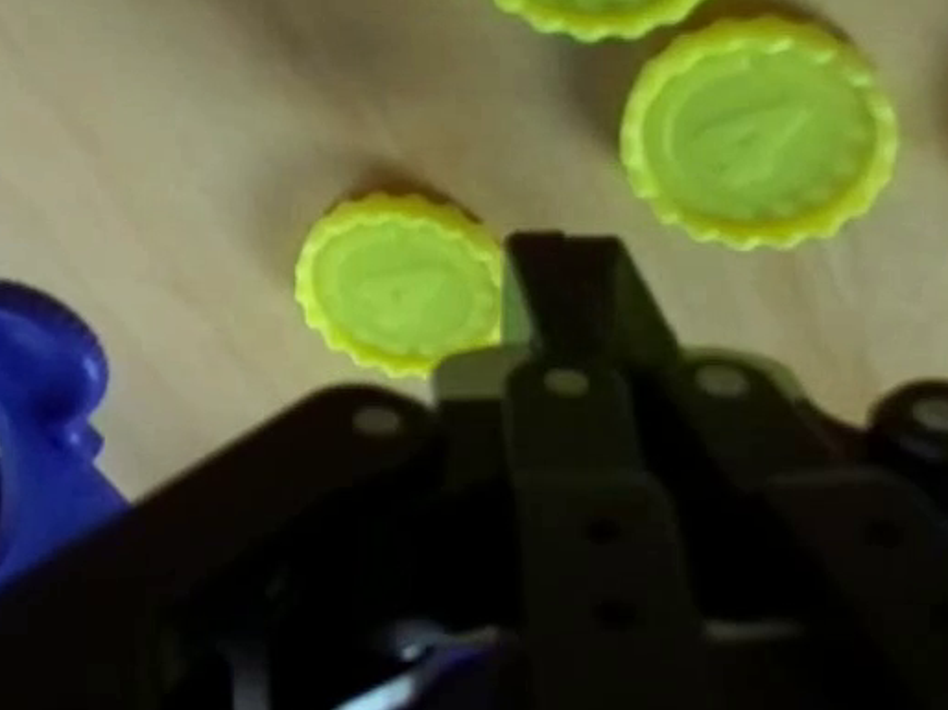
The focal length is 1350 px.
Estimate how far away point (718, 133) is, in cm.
16.2
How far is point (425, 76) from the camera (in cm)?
17.4
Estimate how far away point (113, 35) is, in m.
0.182
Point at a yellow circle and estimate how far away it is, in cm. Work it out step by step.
Position in the image: (760, 117)
Edge pixels: (622, 133), (897, 133)
Apparent span = 897 − 622 = 275 px
Actual span ≈ 3.1 cm
Distance from the camera = focal length × actual span ÷ apparent span = 1350 × 3.1 ÷ 275 = 15.2 cm
